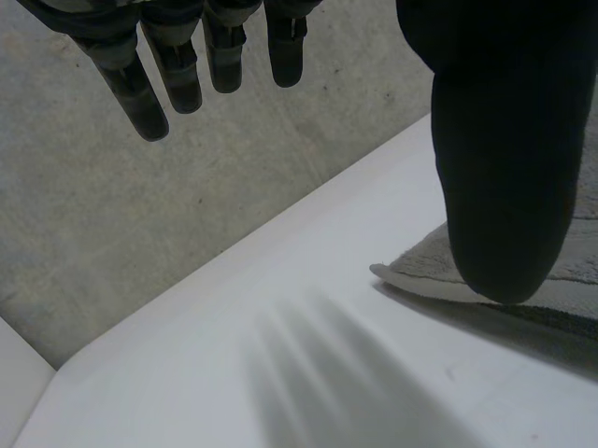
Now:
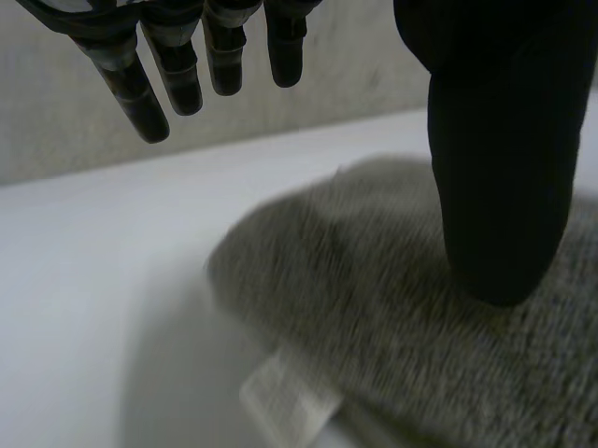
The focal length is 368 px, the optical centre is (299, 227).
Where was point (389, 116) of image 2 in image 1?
[416, 123]
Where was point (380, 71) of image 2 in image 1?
[392, 89]
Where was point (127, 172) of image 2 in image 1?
[215, 268]
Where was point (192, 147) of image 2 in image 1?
[257, 225]
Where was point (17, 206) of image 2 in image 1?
[142, 335]
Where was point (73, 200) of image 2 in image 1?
[186, 310]
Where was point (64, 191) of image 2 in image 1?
[172, 307]
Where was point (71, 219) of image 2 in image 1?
[197, 327]
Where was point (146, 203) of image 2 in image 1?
[252, 287]
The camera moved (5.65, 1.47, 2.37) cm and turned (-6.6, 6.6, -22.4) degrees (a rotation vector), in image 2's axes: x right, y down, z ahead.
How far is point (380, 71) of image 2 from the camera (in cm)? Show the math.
In image 1: (392, 89)
Lens distortion: small
Without the rotation = (392, 89) rotated by (6.6, -6.6, 22.4) degrees = (406, 84)
Parallax in x = 406 − 380 = 26 px
Pixels from centre = 406 − 299 = 107 px
Depth = (focal length × move right − pixels from centre × move ahead) ÷ parallax = (368 × 5.65 − 107 × 2.37) ÷ 26 = (2079.2 − 253.59) ÷ 26 = 1825.61 ÷ 26 = 70.2 cm
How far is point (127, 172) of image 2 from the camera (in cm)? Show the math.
In image 1: (215, 268)
Lens distortion: small
Without the rotation = (215, 268) rotated by (6.6, -6.6, 22.4) degrees = (169, 183)
Parallax in x = 169 − 127 = 42 px
Pixels from centre = 169 − 299 = -130 px
Depth = (focal length × move right − pixels from centre × move ahead) ÷ parallax = (368 × 5.65 − (-130) × 2.37) ÷ 42 = (2079.2 − (-308.1)) ÷ 42 = 2387.3 ÷ 42 = 56.8 cm
